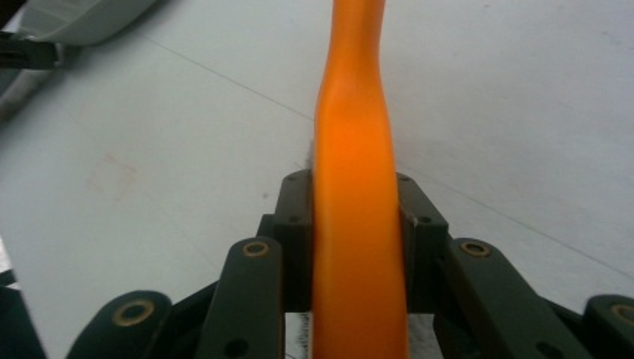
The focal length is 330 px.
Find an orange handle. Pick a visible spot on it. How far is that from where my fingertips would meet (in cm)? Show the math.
Where the fingertips would meet: pixel (342, 198), depth ≈ 11.2 cm
Orange handle: pixel (359, 310), depth ≈ 7.3 cm
Forward = object depth - fingertip depth = 7.3 - 11.2 = -3.9 cm
Right of the fingertips ≈ 0.1 cm
Down from the fingertips ≈ 2.3 cm
Total distance = √(forward² + right² + down²) = √((-3.9)² + 0.1² + 2.3²) = 4.5 cm
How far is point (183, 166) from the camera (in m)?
0.20
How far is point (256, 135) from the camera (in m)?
0.19
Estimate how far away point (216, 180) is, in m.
0.19
